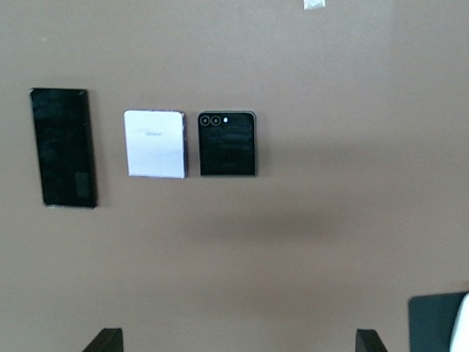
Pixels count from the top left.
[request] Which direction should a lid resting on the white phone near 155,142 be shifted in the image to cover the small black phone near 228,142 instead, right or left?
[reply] Right.
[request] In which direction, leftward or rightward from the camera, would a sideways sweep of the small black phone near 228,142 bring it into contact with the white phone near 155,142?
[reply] Leftward.
